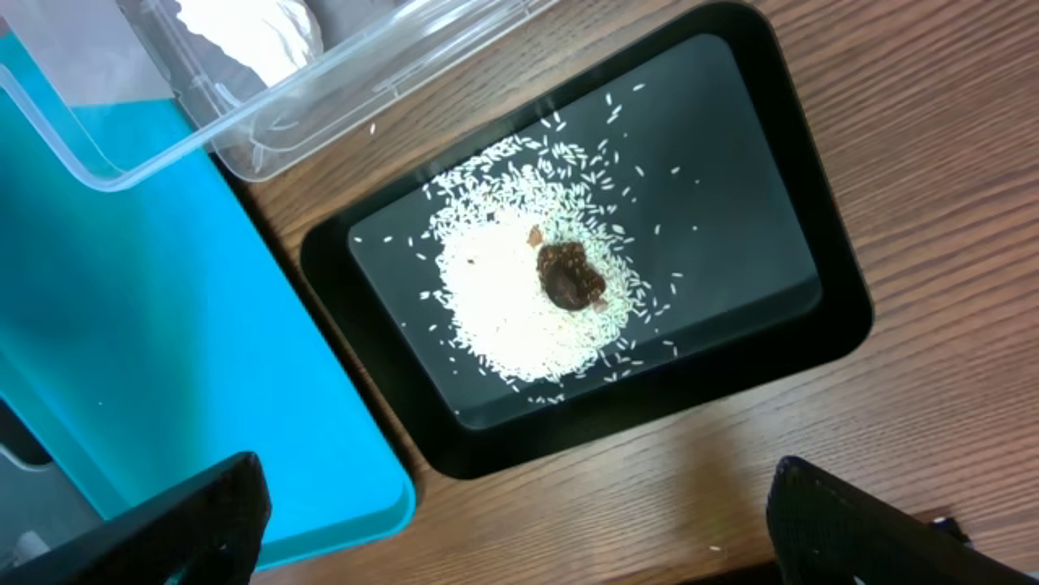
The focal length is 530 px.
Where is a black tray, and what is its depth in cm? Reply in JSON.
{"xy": [770, 316], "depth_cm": 30.7}
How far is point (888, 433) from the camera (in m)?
0.32
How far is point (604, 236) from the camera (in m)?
0.31
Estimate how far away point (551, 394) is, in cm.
35.2
